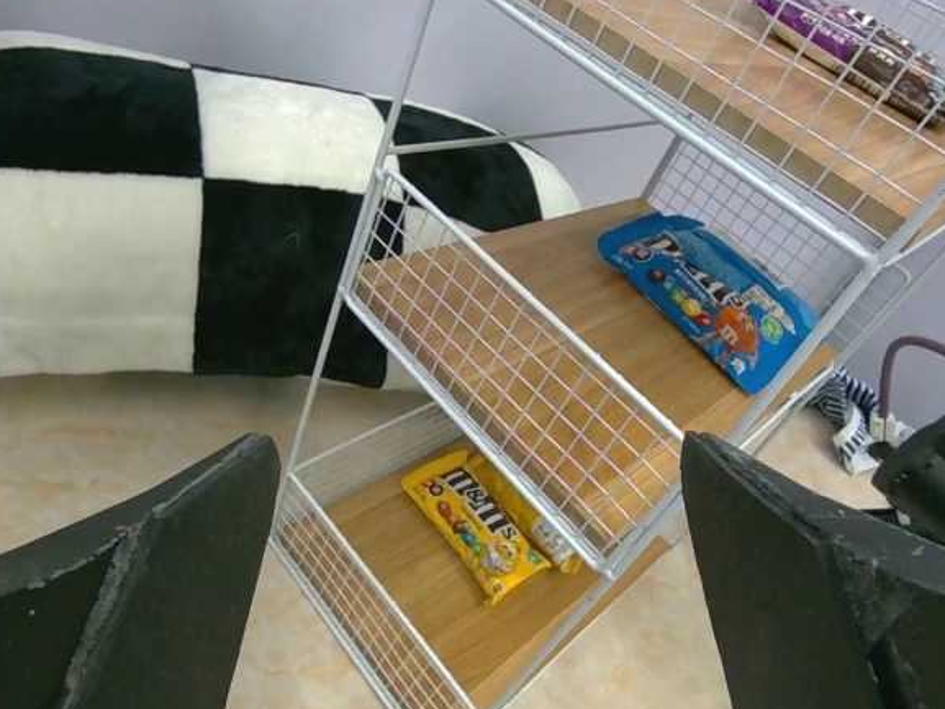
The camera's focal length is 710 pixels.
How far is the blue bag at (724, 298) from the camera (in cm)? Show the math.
Actual size ≈ 13.6 cm
Endpoints: (639, 218), (788, 359)
Size in the image = √((788 − 639)² + (359 − 218)²) = 205 px
Depth = focal length × actual size ÷ size in the image = 710 × 13.6 ÷ 205 = 47.1 cm
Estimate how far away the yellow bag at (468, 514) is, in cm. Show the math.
Actual size ≈ 12.3 cm
Endpoints: (431, 462), (519, 584)
Size in the image = √((519 − 431)² + (584 − 462)²) = 150 px
Depth = focal length × actual size ÷ size in the image = 710 × 12.3 ÷ 150 = 58.2 cm
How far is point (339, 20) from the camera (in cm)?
72.3
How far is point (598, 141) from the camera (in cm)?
88.3
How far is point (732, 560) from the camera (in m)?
0.118
